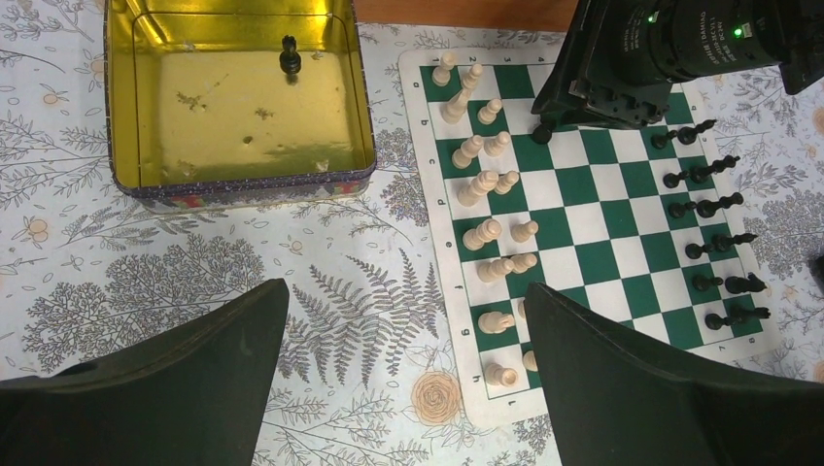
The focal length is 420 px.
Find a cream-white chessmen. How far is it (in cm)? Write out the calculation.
Position in the image: (441, 73)
Opposite edges: (436, 84), (452, 52)
Span in pixels = sqrt((452 - 436)^2 + (84 - 52)^2) = 36 px
Physical span ≈ 3.1 cm
Distance = focal length * physical span / span in pixels = 420 * 3.1 / 36 = 36.2 cm
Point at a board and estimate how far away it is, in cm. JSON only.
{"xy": [607, 245], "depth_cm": 38.6}
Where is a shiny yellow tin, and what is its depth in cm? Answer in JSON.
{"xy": [235, 133], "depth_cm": 32.9}
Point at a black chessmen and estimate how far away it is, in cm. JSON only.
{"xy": [707, 206], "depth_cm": 41.4}
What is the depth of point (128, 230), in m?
0.299
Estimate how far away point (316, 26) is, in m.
0.361
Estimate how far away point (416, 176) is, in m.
0.360
